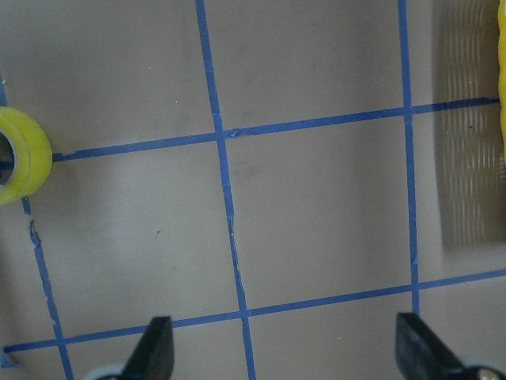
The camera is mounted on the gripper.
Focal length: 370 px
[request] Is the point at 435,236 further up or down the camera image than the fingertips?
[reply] In the camera image, the point at 435,236 appears further up.
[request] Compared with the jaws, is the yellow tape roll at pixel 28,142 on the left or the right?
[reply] The answer is left.
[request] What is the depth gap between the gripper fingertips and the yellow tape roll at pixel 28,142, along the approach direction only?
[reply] Approx. 0.246 meters.
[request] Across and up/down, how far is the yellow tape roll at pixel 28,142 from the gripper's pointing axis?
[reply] It's 0.257 meters left and 0.083 meters up.
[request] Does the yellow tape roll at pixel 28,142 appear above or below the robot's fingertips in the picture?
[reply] The yellow tape roll at pixel 28,142 appears above the robot's fingertips in the picture.
